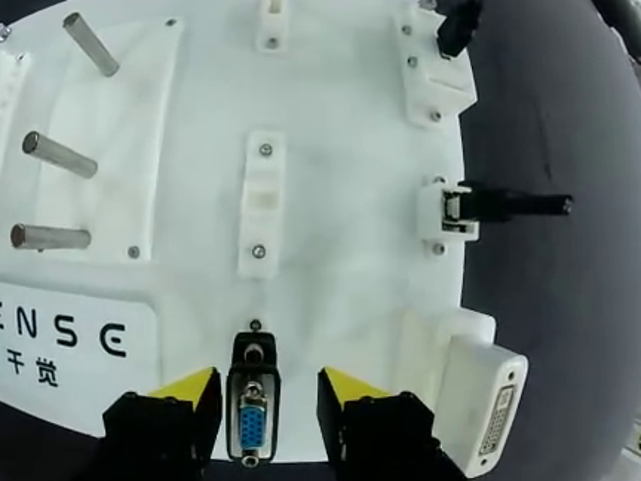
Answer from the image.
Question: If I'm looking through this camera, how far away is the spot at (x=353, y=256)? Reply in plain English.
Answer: The camera is separated from the spot at (x=353, y=256) by 13.0 cm.

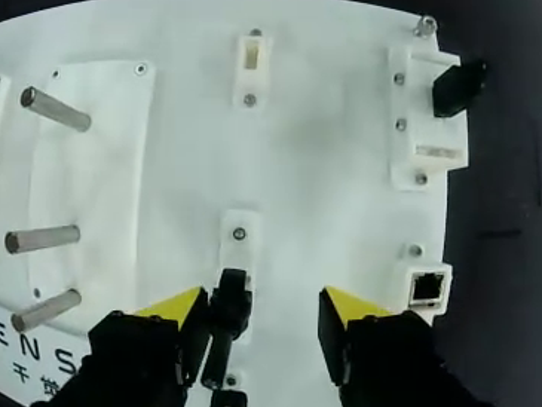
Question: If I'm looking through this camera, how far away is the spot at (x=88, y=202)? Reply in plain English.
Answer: The camera is separated from the spot at (x=88, y=202) by 12.1 cm.

